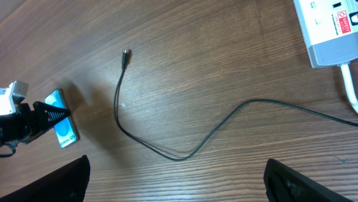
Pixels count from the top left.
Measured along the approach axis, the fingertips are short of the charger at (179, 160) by 19.5 cm.
